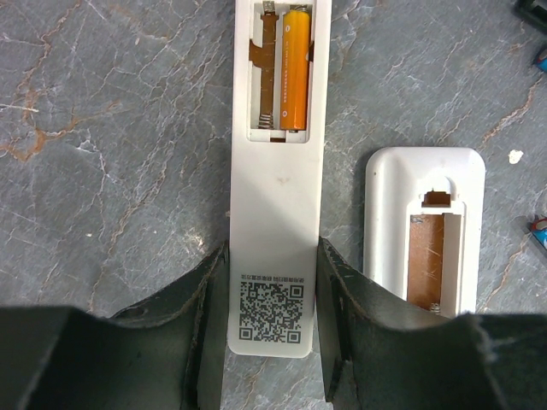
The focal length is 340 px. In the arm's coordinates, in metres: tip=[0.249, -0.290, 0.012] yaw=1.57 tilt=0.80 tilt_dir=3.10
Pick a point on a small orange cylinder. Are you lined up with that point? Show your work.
Small orange cylinder: pixel (297, 20)
Spot straight below the gripper: (273, 249)
Offset right in the picture ≈ 0.009 m
Offset up in the picture ≈ 0.089 m
Picture right, in the arm's axes = (cos(yaw), sin(yaw)) = (cos(1.57), sin(1.57)) = (0.001, 1.000)
Picture up, in the arm's axes = (-sin(yaw), cos(yaw)) = (-1.000, 0.001)
Move = offset right × picture right + offset up × picture up = 0.009 × (0.001, 1.000) + 0.089 × (-1.000, 0.001) = (-0.089, 0.009) m
New position = tip + move = (0.249, -0.290) + (-0.089, 0.009) = (0.160, -0.281) m
Distance to move = √((-0.089)² + 0.009²) = 0.089 m
Lined up (within 0.02 m)? 0.089 ≥ 0.02, so no
